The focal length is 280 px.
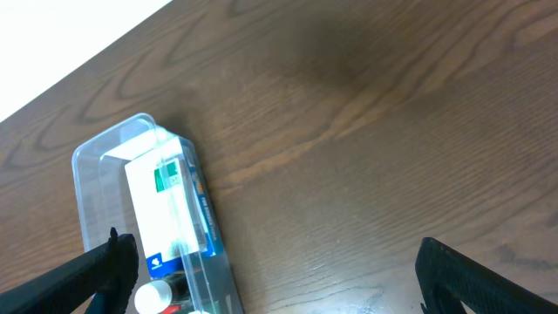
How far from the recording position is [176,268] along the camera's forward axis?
0.36 meters

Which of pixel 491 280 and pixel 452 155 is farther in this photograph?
pixel 452 155

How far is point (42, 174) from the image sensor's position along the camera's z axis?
51.4 centimetres

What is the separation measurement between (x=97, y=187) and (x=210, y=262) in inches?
7.25

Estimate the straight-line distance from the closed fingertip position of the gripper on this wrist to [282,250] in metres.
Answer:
0.28

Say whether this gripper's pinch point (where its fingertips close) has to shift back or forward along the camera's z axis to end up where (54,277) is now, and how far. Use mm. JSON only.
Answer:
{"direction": "back", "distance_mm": 27}

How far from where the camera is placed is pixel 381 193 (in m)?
0.33

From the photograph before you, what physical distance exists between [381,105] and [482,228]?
173 millimetres

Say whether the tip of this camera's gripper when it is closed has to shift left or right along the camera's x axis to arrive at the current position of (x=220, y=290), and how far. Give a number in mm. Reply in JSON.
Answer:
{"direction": "left", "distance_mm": 67}

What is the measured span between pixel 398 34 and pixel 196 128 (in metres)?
0.30

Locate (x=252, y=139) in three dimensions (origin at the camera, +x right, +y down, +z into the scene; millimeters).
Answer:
(-33, -22, 394)

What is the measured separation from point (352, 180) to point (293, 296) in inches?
6.30

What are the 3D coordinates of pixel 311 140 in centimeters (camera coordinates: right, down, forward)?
(4.6, -1.9, 36.8)

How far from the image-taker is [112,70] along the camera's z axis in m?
0.50

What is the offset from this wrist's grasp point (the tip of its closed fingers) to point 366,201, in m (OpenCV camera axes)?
(0.108, 0.020, 0.242)

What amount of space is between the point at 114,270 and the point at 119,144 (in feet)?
1.11

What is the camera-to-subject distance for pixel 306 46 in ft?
1.28

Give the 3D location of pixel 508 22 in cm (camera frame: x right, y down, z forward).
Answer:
(26.3, -15.1, 31.8)

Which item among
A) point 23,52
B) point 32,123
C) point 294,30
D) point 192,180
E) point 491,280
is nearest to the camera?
point 491,280

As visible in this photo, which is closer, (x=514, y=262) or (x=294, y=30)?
(x=514, y=262)

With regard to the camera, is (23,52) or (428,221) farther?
(23,52)

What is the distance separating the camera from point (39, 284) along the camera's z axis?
0.07 m

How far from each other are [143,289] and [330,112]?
290 millimetres

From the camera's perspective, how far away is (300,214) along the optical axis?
35.9cm

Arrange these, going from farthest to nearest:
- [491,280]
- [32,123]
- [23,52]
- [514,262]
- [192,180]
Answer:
1. [32,123]
2. [23,52]
3. [192,180]
4. [514,262]
5. [491,280]

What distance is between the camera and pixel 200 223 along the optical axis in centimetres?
35.0

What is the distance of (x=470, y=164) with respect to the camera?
309 mm
